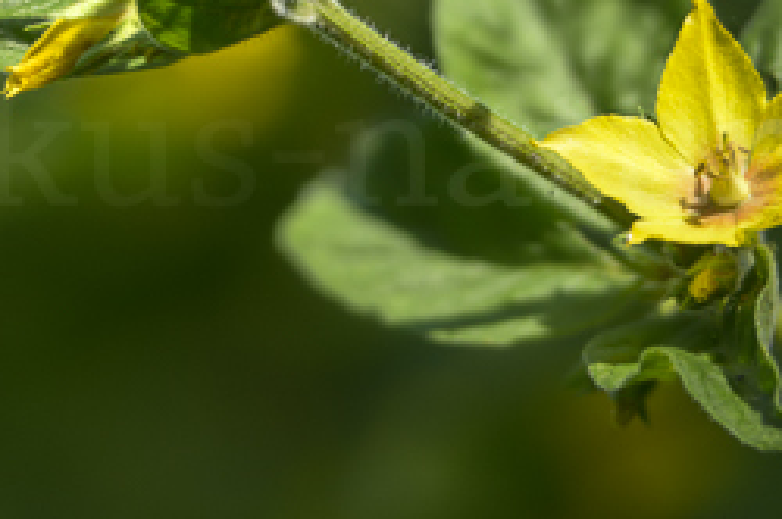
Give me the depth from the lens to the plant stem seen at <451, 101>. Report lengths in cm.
24.9 cm, roughly.

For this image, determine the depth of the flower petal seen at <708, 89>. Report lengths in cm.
The flower petal seen at <708, 89> sits about 25.6 cm away.

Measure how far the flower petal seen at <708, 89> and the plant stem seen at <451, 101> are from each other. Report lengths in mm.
About 28 mm.

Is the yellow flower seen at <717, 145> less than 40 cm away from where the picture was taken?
yes

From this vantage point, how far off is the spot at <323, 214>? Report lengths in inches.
Around 11.8 in.

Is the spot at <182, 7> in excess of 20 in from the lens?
no

